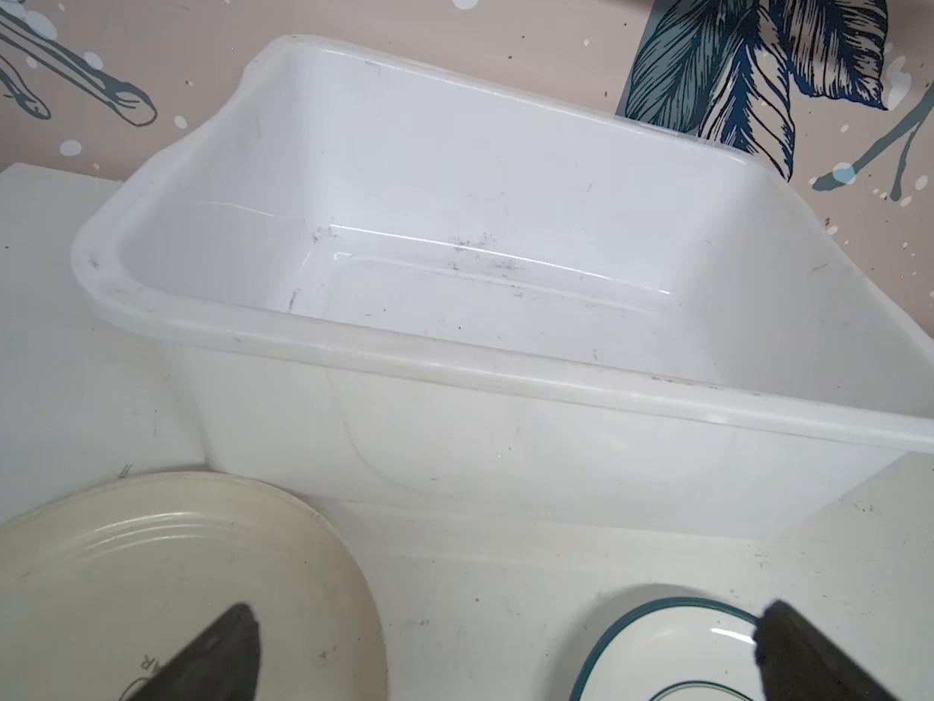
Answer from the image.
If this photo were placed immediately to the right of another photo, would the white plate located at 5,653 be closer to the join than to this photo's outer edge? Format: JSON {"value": "yes"}
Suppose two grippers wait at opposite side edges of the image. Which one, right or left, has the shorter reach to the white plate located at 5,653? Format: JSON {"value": "left"}
